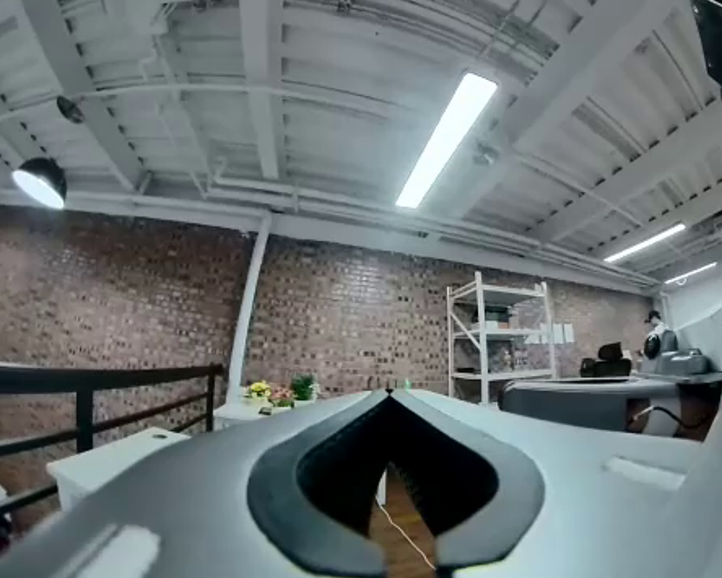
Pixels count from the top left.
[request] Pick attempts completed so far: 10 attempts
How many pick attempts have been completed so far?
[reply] 10 attempts
[request] Identify whichever of point (x=392, y=215) and point (x=467, y=114) lies farther from the camera.
[reply] Point (x=392, y=215) is further away.
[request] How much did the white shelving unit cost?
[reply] Can't tell from the photo.
[request] The shelf rack seen at (x=503, y=331) — depth? A rough figure will do.
[reply] The camera is 2.1m from the shelf rack seen at (x=503, y=331).
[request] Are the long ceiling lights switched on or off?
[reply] The long ceiling lights are switched on.
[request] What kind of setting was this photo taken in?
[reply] It was taken indoors, in an industrial-style workspace with a brick wall and exposed ceiling beams.
